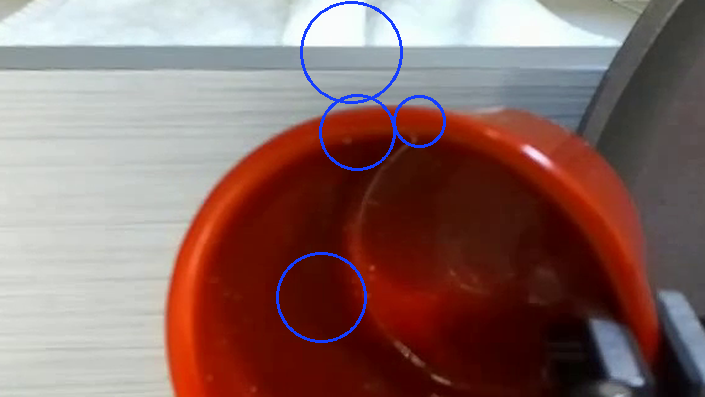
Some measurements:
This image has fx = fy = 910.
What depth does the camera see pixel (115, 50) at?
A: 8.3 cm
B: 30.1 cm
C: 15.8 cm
B: 30.1 cm
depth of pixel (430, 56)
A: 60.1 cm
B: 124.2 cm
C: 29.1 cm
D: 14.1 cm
C: 29.1 cm
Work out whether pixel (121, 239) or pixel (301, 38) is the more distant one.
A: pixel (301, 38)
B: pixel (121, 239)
A: pixel (301, 38)
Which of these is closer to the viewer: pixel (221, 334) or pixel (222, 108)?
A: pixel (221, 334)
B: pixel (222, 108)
A: pixel (221, 334)
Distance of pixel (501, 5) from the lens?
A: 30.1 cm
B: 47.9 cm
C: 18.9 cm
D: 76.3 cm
B: 47.9 cm
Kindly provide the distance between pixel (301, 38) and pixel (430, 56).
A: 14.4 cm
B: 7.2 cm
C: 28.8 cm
A: 14.4 cm
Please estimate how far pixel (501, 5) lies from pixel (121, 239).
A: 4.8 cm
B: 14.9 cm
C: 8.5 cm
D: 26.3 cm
D: 26.3 cm
